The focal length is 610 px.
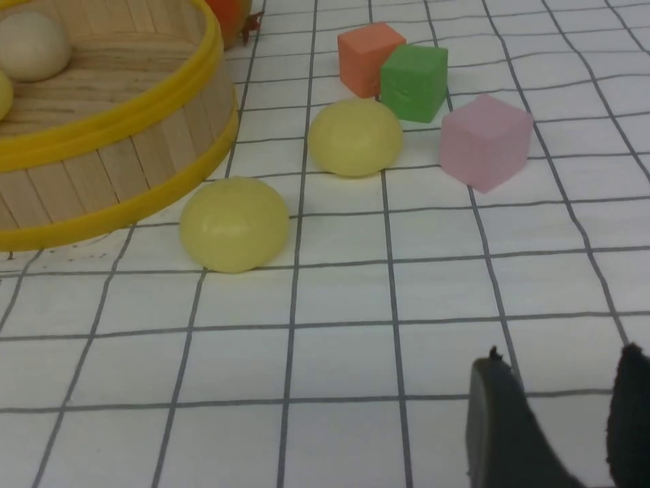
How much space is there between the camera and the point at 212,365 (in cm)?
27.1

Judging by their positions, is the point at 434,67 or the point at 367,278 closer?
the point at 367,278

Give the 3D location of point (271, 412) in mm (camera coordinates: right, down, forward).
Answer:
(-22, 69, 251)

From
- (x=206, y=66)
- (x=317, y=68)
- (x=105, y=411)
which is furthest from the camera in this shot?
(x=317, y=68)

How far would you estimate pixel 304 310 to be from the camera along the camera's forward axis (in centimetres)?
28.9

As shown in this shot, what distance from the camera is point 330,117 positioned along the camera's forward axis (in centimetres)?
35.4

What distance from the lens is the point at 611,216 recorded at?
12.41 inches

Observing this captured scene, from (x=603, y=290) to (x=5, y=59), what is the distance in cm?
38.4

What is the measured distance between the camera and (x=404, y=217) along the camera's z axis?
0.330 metres

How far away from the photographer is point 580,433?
229mm

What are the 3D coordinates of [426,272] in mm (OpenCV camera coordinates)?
(49, 14, 298)

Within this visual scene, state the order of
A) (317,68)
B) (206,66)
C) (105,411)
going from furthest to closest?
(317,68) > (206,66) > (105,411)

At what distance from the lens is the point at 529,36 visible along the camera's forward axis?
1.539ft

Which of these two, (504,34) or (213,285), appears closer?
(213,285)

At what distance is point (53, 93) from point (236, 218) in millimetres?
197

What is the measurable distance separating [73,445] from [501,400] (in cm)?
21.0

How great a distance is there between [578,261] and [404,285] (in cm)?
8.3

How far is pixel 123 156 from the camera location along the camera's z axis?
322 millimetres

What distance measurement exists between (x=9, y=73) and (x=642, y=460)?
0.433 m

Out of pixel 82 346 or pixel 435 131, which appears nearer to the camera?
pixel 82 346

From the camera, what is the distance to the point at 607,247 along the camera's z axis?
0.983 ft

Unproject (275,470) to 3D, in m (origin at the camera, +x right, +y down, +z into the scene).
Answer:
(-0.019, 0.086, 0.232)

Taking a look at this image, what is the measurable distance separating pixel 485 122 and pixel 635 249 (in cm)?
9.7
